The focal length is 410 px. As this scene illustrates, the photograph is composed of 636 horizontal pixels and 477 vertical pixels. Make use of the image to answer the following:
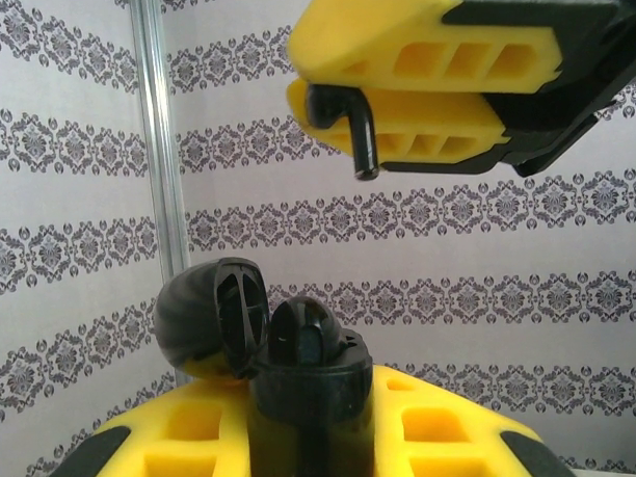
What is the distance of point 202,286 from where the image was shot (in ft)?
0.226

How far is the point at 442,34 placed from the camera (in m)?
0.088

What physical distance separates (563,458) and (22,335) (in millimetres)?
731

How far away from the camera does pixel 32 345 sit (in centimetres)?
46.5

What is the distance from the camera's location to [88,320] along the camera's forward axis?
1.785ft

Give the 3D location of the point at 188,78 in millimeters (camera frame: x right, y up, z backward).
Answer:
(-216, 267, -675)

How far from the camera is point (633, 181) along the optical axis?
1.734 feet

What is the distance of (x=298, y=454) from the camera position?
59 millimetres

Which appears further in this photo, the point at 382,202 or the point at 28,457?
the point at 382,202

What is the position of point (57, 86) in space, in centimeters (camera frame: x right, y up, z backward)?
(-33.8, 19.7, -51.8)

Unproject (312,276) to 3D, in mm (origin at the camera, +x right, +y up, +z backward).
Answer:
(-9, -62, -658)

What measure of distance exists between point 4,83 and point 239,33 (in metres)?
0.336

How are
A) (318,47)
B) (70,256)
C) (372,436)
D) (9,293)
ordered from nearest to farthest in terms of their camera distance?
(372,436) → (318,47) → (9,293) → (70,256)

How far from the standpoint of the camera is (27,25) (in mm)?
484

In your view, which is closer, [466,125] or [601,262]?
[466,125]

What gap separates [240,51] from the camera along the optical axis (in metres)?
0.647

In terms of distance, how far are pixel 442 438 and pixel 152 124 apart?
709 mm

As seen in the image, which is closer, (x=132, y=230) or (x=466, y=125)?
(x=466, y=125)

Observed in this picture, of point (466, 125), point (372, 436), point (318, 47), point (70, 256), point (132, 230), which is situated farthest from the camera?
point (132, 230)

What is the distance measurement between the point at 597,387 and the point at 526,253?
0.208m

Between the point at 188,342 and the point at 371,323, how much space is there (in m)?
0.594

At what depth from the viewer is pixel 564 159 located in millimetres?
547

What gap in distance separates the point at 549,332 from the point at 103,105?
721mm
